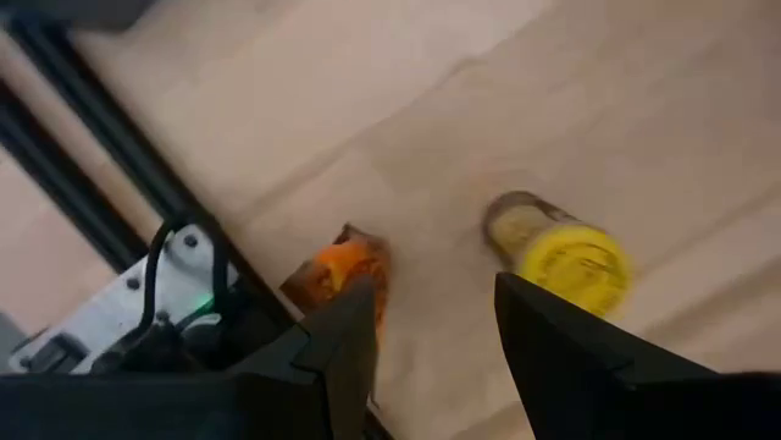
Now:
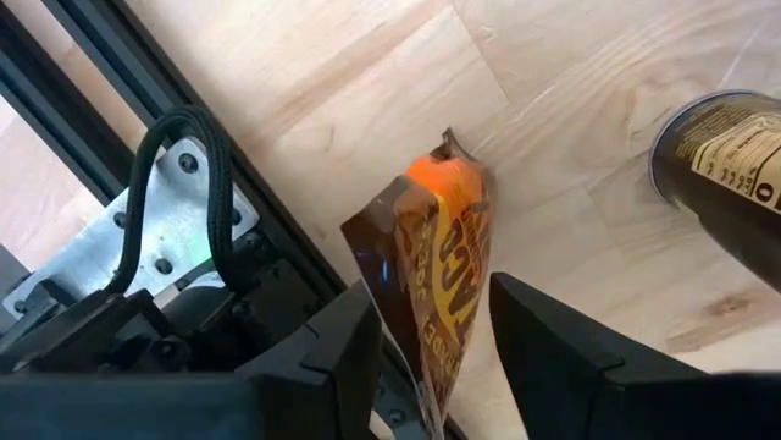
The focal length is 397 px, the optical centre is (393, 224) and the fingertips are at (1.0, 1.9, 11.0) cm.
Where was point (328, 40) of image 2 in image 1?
[285, 162]
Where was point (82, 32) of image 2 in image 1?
[120, 154]
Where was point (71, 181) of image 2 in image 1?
[93, 258]
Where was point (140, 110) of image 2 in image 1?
[156, 206]
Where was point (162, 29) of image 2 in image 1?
[176, 154]
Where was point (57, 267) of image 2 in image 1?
[69, 325]
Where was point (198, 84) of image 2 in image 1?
[196, 188]
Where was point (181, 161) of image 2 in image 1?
[185, 240]
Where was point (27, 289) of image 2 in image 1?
[35, 346]
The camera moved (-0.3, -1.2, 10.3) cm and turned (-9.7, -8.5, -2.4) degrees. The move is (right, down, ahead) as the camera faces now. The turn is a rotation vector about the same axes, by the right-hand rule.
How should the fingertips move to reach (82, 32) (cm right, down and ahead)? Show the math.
In image 1: (120, 154)
Lens distortion: small
Corrected for the turn = (120, 154) rotated by (9.7, 8.5, 2.4) degrees = (194, 81)
Disparity in x = 194 − 82 = 112 px
Pixels from centre = 194 − 393 = -199 px
Depth = (focal length × move right − pixels from centre × move ahead) ÷ disparity = (397 × (-0.3) − (-199) × 10.3) ÷ 112 = (-119.1 − (-2049.7)) ÷ 112 = 1930.6 ÷ 112 = 17.2 cm
Right of the camera ≈ -13.7 cm
Down from the camera ≈ -8.4 cm
Offset = (right, down, depth) − fingertips = (-13.7, -8.4, 17.2) − (1.0, 1.9, 11.0) = (-14.7, -10.3, 6.2) cm
Is that point where the fingertips would close? no
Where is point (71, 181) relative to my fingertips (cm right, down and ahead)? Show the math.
In image 1: (93, 258)
Lens distortion: small
Corrected for the turn = (93, 258) rotated by (9.7, 8.5, 2.4) degrees = (177, 180)
Disparity in x = 177 − 71 = 106 px
Pixels from centre = 177 − 393 = -216 px
Depth = (focal length × move right − pixels from centre × move ahead) ÷ disparity = (397 × (-0.3) − (-216) × 10.3) ÷ 106 = (-119.1 − (-2224.8)) ÷ 106 = 2105.7 ÷ 106 = 19.9 cm
Right of the camera ≈ -16.4 cm
Down from the camera ≈ -2.2 cm
Offset = (right, down, depth) − fingertips = (-16.4, -2.2, 19.9) − (1.0, 1.9, 11.0) = (-17.4, -4.1, 8.9) cm
Is that point where the fingertips would close? no
